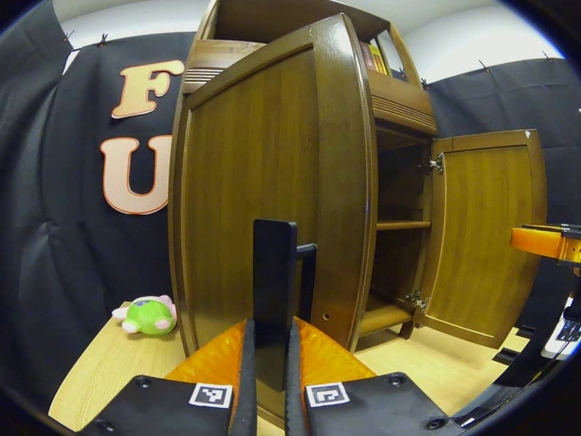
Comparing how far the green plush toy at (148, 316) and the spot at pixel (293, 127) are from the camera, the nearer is the spot at pixel (293, 127).
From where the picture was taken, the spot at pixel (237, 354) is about 91 millimeters away.
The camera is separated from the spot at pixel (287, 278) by 112 millimeters.
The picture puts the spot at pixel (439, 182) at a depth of 458 millimeters.
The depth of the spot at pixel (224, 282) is 242 millimeters.
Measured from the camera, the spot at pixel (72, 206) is 565 millimeters away.
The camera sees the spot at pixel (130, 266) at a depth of 690 millimeters.
